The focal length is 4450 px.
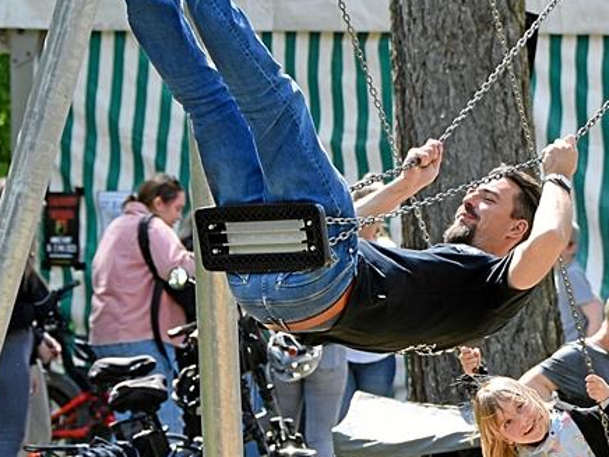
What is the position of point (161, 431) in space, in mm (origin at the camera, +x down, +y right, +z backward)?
(875, -618, -19207)

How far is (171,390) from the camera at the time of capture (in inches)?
864

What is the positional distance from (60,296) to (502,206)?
1416 centimetres

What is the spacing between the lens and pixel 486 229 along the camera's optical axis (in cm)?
1322

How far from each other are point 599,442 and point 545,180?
8.11ft

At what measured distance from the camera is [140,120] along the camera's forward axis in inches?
1105

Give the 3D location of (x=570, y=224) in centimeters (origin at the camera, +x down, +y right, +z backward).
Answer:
(-1, 70, -1166)

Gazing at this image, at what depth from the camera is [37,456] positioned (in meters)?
22.0

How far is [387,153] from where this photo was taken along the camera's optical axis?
27440 mm

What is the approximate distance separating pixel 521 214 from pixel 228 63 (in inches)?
106

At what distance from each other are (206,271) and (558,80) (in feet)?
44.7

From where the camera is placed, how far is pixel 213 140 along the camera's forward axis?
1116 cm

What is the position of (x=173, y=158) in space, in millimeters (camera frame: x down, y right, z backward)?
(-442, -827, -28180)

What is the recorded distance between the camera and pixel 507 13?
2086 cm

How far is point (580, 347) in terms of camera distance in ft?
51.9

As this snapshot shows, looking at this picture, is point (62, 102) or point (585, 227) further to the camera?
point (585, 227)

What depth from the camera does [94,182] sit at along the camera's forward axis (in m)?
28.3

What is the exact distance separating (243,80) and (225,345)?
2634 mm

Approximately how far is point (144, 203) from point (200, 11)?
11.1 meters

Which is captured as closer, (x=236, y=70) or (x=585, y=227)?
(x=236, y=70)
